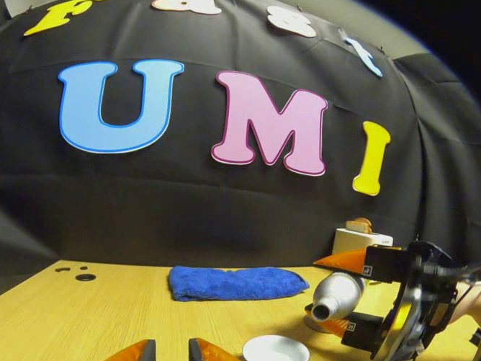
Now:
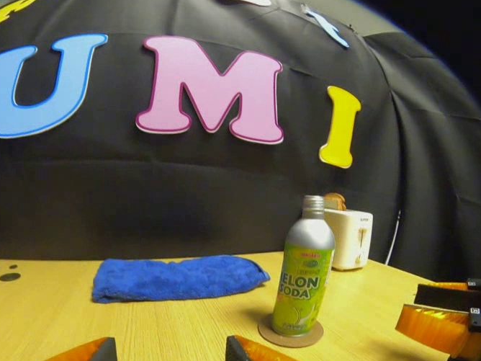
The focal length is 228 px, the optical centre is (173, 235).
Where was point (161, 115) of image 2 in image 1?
[232, 148]
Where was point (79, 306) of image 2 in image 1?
[164, 303]
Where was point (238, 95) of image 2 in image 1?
[292, 132]
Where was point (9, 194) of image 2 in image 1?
[90, 203]
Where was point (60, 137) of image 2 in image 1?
[144, 158]
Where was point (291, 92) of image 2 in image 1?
[333, 127]
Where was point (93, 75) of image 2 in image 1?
[174, 103]
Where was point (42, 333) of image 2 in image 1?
[143, 324]
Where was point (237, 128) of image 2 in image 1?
[289, 162]
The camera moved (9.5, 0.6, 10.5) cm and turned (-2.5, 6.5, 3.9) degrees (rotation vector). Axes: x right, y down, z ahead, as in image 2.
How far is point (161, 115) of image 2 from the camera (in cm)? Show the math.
In image 1: (232, 148)
Lens distortion: too large to triangulate
Estimated depth ≈ 42.8 cm
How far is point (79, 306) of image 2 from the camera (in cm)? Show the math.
In image 1: (164, 303)
Lens distortion: too large to triangulate
Estimated depth ≈ 33.3 cm
